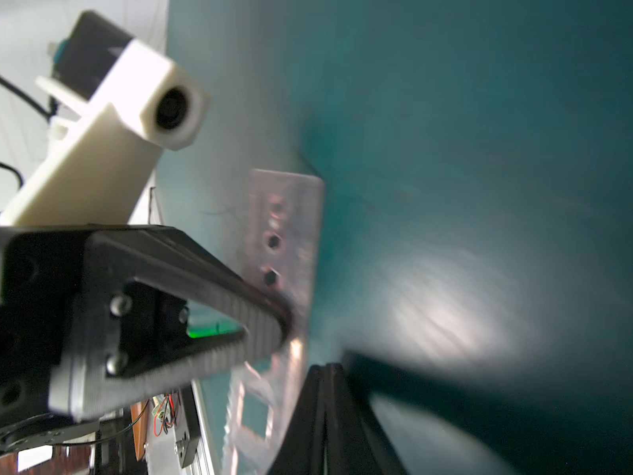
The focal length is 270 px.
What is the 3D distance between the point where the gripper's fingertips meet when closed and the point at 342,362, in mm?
9

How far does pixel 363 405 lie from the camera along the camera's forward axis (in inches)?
3.65

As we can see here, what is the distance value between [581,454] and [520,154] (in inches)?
2.20

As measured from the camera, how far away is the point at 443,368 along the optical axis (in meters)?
0.07

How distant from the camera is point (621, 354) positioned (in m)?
0.05

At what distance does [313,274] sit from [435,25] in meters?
0.09

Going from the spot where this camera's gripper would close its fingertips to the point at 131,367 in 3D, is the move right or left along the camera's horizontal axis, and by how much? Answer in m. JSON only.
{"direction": "left", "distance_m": 0.071}

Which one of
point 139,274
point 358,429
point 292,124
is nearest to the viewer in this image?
point 358,429

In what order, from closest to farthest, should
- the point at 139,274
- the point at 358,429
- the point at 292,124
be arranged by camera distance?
the point at 358,429 → the point at 139,274 → the point at 292,124

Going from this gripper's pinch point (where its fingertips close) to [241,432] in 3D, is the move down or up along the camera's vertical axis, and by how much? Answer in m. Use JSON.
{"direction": "down", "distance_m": 0.039}

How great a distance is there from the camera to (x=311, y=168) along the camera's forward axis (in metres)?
0.11

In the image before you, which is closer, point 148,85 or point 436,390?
point 436,390

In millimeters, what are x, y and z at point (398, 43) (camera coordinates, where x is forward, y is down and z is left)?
(77, -53, -24)

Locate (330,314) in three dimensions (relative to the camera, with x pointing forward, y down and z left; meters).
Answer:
(0.105, 0.028, -0.005)

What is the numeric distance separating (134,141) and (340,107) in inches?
3.40

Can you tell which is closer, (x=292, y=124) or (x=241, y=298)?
(x=241, y=298)

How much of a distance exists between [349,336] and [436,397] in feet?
0.11

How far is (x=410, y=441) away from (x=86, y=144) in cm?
14.6

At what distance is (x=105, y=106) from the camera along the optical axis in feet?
0.32

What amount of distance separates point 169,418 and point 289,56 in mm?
350

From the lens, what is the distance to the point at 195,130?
0.11 m

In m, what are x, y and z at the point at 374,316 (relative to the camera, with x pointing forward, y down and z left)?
(0.089, 0.024, -0.019)

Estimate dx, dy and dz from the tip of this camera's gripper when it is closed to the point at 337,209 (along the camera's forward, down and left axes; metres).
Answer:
(0.005, -0.060, -0.003)

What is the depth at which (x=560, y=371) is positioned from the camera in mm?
53

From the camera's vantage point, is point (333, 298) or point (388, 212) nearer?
point (388, 212)

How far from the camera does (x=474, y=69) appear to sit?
6.3 cm

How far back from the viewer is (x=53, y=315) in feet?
0.29
